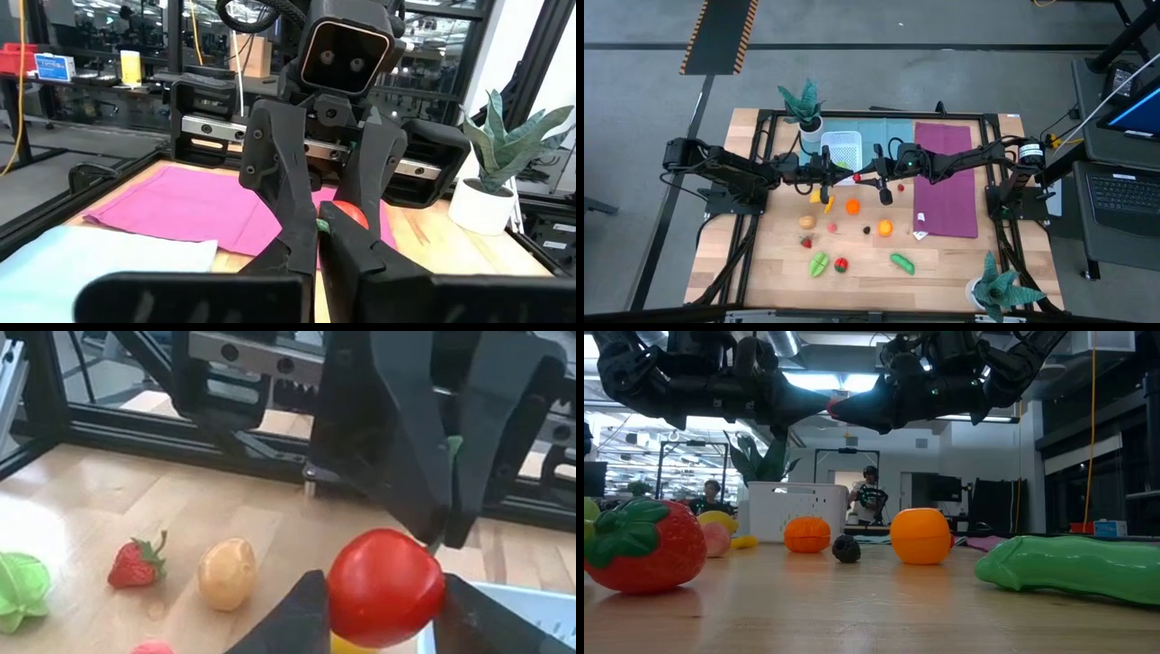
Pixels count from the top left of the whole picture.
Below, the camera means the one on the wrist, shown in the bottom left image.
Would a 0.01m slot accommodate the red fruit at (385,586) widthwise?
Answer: no
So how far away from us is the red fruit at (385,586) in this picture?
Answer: ~9.2cm
